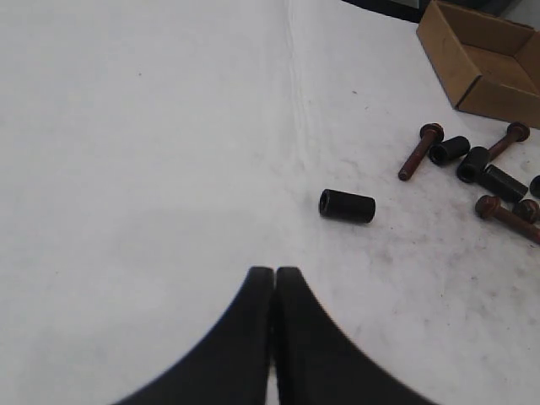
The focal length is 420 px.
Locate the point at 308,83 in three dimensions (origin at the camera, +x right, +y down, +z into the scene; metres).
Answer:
(0.034, -0.092, 0.382)

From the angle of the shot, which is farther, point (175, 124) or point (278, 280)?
point (175, 124)

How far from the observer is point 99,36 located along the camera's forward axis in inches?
13.45

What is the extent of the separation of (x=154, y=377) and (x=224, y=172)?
0.134 meters

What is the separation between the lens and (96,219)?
230mm

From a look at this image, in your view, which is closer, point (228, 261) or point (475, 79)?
point (228, 261)

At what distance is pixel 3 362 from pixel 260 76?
27.8 centimetres

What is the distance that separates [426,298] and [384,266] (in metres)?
0.030

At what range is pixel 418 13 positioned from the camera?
0.566 meters

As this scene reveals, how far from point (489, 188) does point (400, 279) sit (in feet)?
0.457

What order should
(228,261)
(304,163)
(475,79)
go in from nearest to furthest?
(228,261)
(304,163)
(475,79)

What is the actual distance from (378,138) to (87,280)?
0.248 metres

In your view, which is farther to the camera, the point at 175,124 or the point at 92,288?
the point at 175,124

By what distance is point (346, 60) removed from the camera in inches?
16.93

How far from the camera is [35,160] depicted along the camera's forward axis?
244 mm

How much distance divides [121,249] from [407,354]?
16.3 centimetres

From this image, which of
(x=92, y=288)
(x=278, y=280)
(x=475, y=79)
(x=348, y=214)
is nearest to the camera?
(x=278, y=280)

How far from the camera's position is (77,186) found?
24.0cm

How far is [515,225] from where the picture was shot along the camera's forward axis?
314mm

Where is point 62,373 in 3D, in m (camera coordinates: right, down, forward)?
(-0.088, 0.079, 0.177)

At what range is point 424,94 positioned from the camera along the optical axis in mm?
427

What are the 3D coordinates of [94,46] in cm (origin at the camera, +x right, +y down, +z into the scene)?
(-13.9, -10.8, 33.0)

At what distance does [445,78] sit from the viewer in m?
0.436
